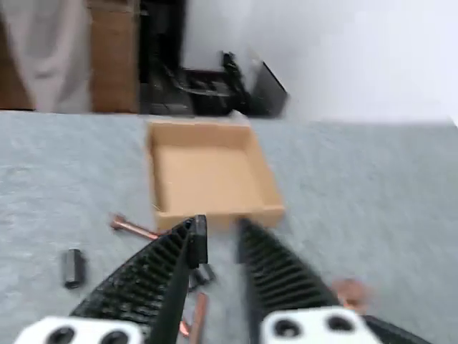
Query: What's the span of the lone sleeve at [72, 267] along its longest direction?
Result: 41mm
